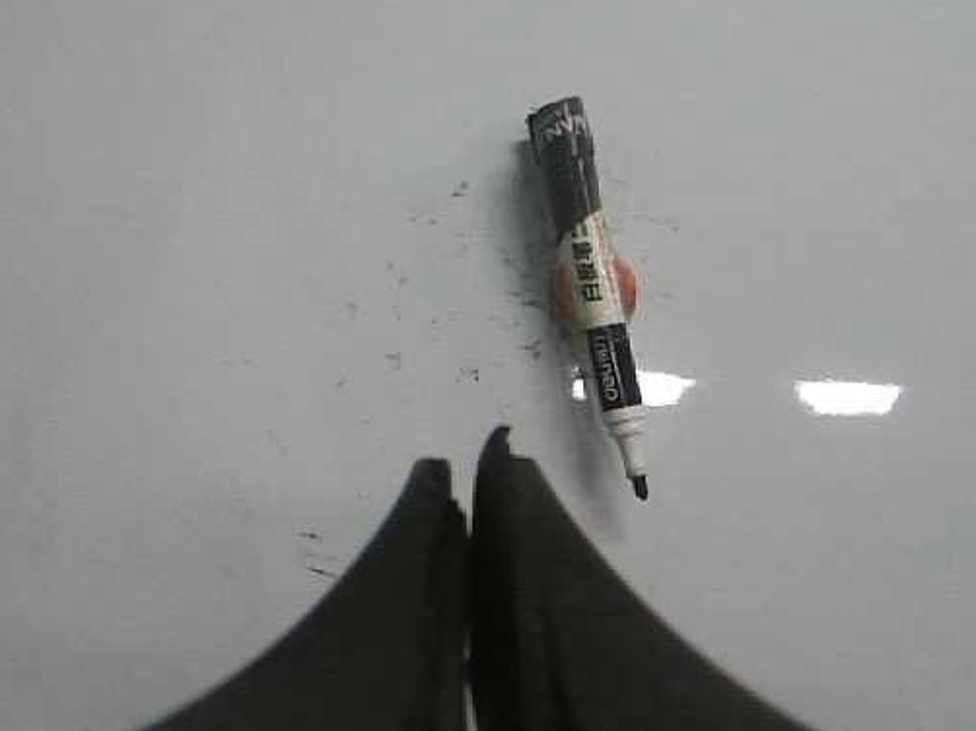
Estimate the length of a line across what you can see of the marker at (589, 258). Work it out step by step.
True size ≈ 12.9 cm
Edge pixels: (564, 100), (624, 469)
Size in pixels = √((624 − 564)² + (469 − 100)²) = 374 px
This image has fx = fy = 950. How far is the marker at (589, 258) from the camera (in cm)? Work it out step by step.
Depth = focal length × true size / size in pixels = 950 × 12.9 / 374 = 32.8 cm
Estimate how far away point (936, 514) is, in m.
0.333
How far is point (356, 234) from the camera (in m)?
0.357
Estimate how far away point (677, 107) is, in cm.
35.8
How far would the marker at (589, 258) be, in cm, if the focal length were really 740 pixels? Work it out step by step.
Depth = focal length × true size / size in pixels = 740 × 12.9 / 374 = 25.5 cm
